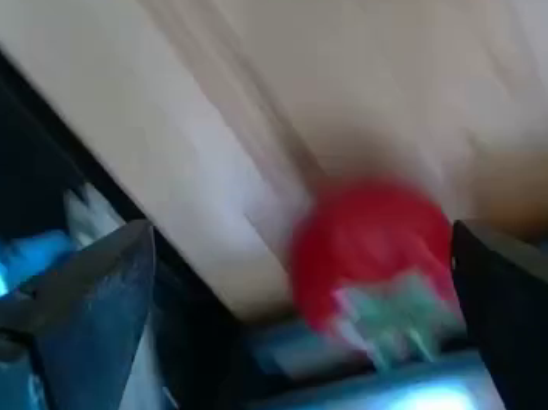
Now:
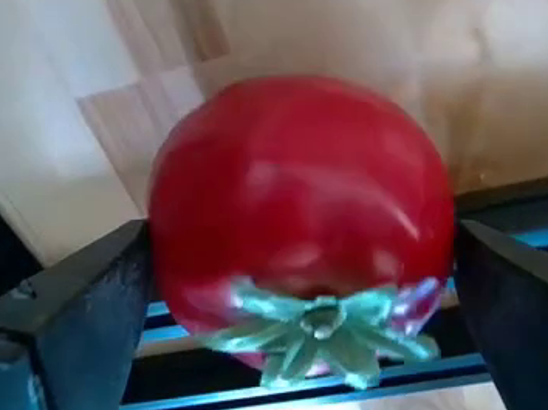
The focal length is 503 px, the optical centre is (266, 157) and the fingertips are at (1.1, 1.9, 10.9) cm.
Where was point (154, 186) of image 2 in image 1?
[289, 255]
